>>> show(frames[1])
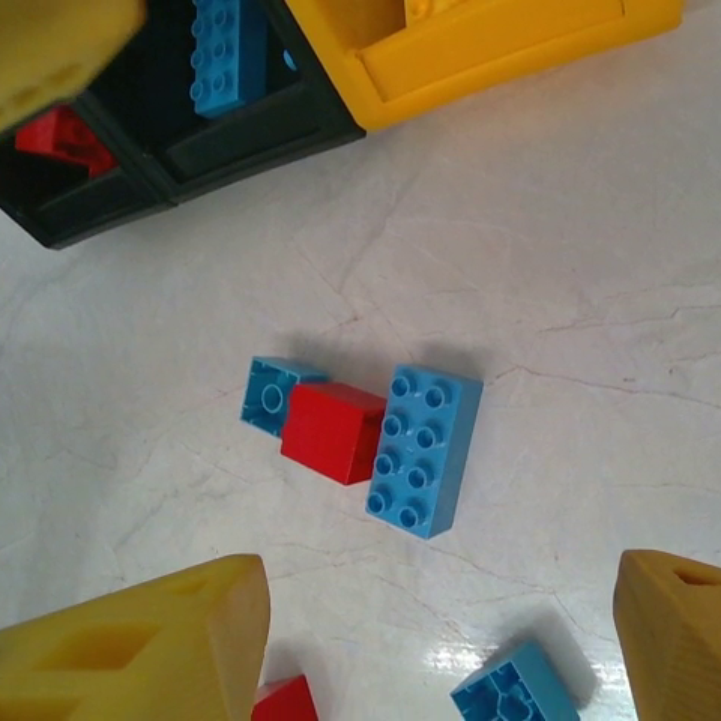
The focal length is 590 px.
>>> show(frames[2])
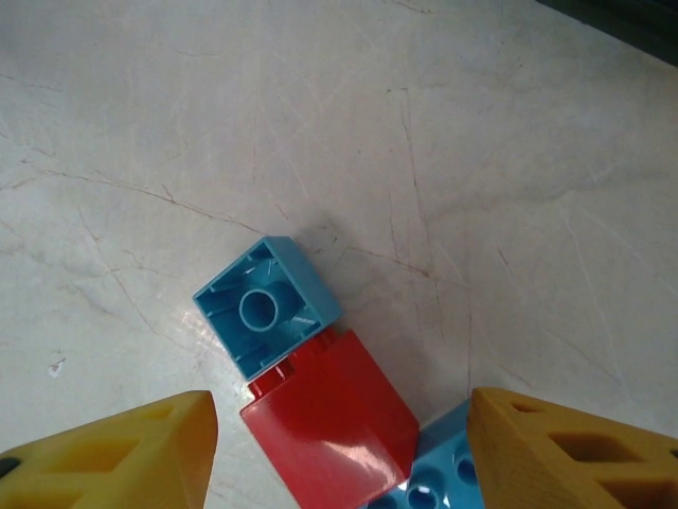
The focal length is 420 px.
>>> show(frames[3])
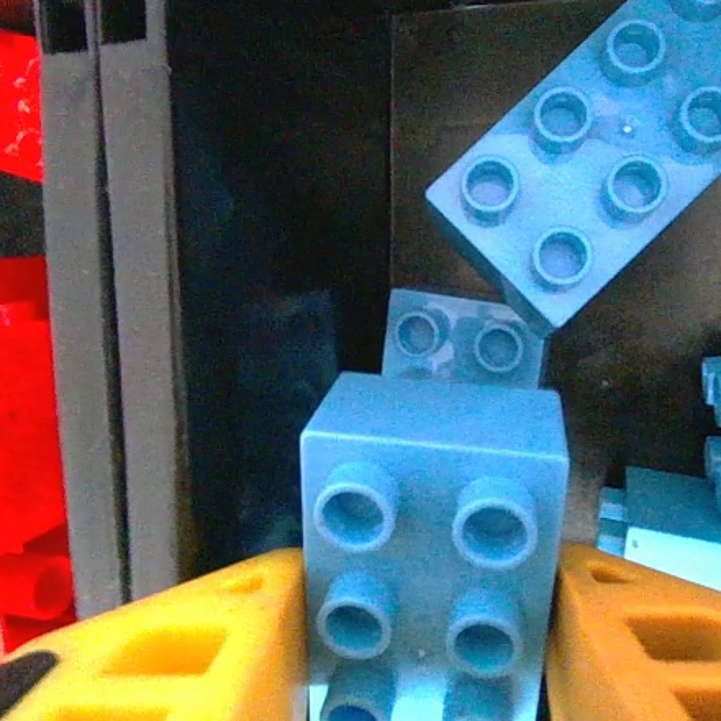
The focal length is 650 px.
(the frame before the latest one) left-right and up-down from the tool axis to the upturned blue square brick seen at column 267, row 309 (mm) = left 22, up 1
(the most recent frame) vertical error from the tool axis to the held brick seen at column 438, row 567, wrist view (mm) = up 11
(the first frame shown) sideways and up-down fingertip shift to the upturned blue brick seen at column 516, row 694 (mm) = right 29, down 130
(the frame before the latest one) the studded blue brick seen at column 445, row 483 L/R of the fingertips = right
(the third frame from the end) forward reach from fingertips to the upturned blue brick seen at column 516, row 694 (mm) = 70
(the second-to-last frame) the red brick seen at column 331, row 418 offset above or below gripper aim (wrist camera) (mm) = down 14
